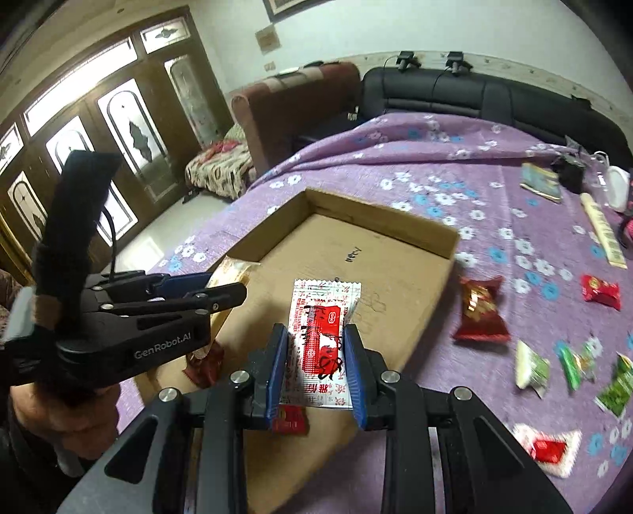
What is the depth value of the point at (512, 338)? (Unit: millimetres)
150
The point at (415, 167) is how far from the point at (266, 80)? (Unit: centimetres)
117.2
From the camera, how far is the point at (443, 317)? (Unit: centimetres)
18.5
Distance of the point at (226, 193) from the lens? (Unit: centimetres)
190.6
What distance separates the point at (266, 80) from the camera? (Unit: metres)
1.028
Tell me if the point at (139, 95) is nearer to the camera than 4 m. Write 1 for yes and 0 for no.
1
